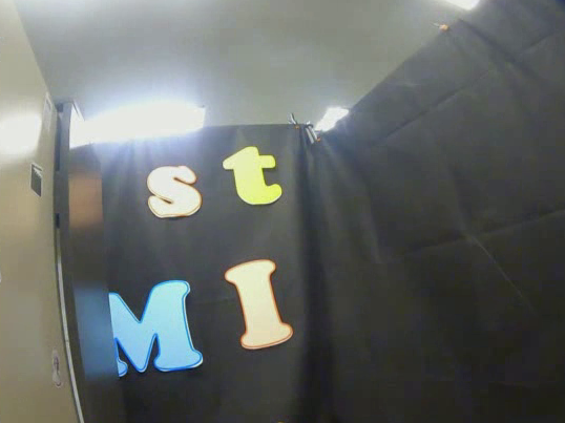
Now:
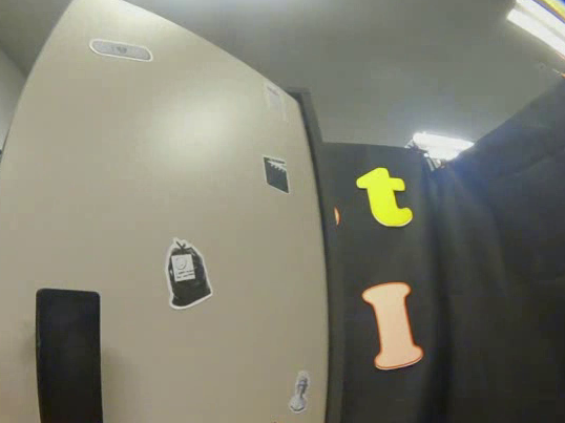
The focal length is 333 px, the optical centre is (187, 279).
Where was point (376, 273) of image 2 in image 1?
[240, 252]
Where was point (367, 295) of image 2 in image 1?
[229, 275]
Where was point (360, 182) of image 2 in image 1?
[227, 163]
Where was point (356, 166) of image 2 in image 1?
[225, 147]
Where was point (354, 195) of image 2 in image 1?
[219, 177]
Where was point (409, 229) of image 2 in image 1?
[277, 205]
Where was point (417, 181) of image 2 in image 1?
[292, 156]
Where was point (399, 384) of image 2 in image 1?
[269, 364]
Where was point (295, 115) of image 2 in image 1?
[55, 125]
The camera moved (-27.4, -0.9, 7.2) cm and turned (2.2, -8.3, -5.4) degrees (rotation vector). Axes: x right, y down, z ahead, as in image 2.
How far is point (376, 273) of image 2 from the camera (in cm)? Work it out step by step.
Match in image 1: (240, 252)
Lens distortion: too large to triangulate
Depth ≈ 89.6 cm
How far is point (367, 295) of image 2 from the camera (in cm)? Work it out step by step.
Match in image 1: (229, 275)
Lens distortion: too large to triangulate
Depth ≈ 87.7 cm
